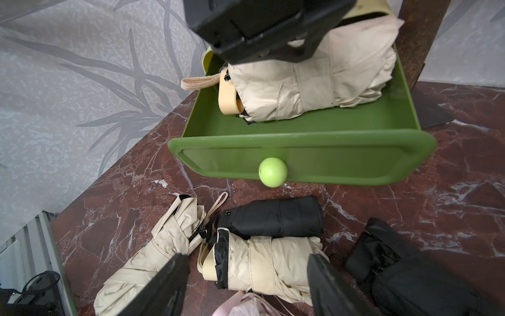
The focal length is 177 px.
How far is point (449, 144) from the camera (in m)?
0.291
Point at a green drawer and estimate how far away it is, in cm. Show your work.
Location: (300, 153)
Edge pixels: (175, 156), (416, 114)
Span in the image = √((416 - 175)² + (156 - 114)²) = 245 px
Physical span ≈ 18.9 cm
Distance from the camera = focal length · physical span / span in the image = 177 · 18.9 / 245 = 13.7 cm
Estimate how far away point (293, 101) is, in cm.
16.9
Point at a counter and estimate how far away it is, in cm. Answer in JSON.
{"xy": [410, 191], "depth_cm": 26.7}
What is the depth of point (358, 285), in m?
0.208
